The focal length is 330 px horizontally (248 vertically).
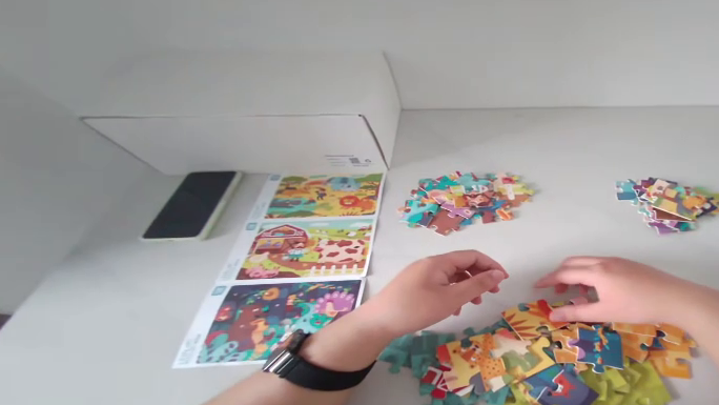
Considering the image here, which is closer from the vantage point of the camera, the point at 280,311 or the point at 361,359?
the point at 361,359

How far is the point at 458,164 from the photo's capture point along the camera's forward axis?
1.821ft

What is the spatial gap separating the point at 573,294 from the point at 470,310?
0.125m

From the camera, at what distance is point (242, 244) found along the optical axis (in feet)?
1.791

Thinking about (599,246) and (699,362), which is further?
(599,246)

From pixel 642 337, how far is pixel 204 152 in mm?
715

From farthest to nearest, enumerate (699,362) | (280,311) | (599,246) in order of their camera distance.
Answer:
(280,311)
(599,246)
(699,362)

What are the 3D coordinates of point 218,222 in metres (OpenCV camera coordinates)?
(-0.179, 0.045, 0.583)

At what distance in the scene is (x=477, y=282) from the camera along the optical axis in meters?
0.282

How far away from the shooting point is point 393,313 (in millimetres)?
275

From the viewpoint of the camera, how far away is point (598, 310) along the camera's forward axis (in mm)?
239

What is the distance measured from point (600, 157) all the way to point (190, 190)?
0.656 metres

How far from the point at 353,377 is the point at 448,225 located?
0.877 feet

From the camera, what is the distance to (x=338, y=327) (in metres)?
0.287

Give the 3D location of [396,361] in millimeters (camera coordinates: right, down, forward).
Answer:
(31, 221, 337)

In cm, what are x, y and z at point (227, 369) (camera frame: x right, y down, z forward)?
(-13.5, 23.8, 40.6)

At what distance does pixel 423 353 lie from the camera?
328mm

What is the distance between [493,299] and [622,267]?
15.6cm

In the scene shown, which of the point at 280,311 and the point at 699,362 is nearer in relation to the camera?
the point at 699,362

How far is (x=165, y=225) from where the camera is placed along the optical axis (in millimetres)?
604

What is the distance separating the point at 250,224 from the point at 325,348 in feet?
1.097

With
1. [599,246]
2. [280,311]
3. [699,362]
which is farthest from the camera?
[280,311]

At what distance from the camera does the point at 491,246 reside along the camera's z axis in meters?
0.406
